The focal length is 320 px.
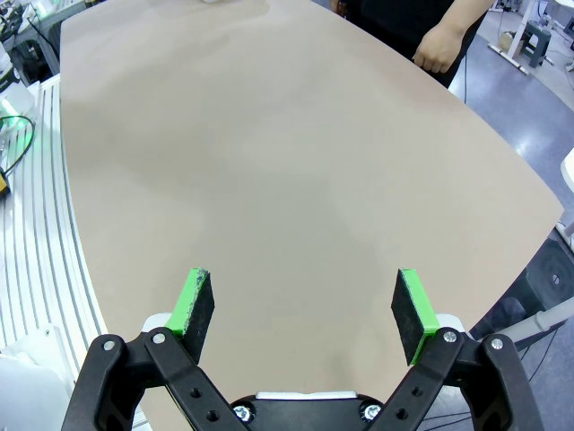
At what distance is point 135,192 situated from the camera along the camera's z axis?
14.30 inches

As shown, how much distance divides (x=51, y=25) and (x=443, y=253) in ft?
6.856

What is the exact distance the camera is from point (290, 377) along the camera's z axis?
0.266 metres

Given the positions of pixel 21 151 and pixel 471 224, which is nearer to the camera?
pixel 471 224

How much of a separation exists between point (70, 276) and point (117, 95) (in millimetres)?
315

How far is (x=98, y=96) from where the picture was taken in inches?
18.38

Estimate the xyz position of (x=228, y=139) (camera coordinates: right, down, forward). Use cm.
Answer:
(-7.7, -10.8, 40.5)

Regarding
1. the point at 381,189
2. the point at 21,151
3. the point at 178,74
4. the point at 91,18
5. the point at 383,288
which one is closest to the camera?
the point at 383,288

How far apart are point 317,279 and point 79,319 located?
0.387m

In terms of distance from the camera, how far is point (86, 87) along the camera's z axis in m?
0.484

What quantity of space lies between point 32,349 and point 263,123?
509 mm

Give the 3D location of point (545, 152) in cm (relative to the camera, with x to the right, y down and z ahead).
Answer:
(176.1, -48.2, 166.2)

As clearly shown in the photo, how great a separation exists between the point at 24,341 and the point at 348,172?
1.874 ft

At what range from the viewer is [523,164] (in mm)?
401

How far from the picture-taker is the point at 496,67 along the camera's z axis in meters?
2.131

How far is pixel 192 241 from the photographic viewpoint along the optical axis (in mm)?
332

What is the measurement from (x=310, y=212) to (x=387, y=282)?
11.2cm

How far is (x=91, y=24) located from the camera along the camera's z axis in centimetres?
64.5

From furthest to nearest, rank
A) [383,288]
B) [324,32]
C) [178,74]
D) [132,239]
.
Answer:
[324,32]
[178,74]
[132,239]
[383,288]

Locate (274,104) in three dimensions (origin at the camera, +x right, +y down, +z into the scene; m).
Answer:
(-0.018, -0.169, 0.441)

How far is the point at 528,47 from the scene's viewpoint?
2285 millimetres

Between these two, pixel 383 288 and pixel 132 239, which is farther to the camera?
pixel 132 239

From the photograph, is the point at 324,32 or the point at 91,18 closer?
the point at 324,32
